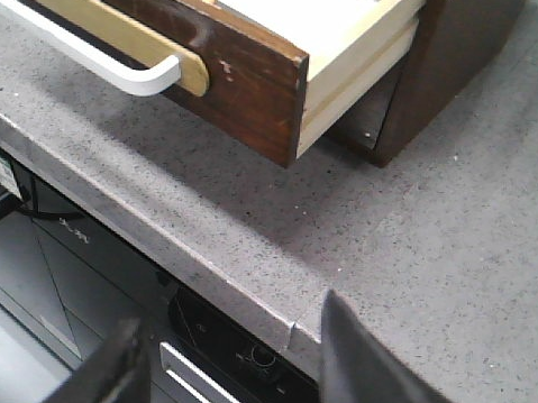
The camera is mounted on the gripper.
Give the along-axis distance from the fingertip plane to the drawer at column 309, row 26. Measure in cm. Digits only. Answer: 31.8
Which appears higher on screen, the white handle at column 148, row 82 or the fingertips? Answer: The white handle at column 148, row 82
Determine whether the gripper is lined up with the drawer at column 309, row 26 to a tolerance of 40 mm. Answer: No
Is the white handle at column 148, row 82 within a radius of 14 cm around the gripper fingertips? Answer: No
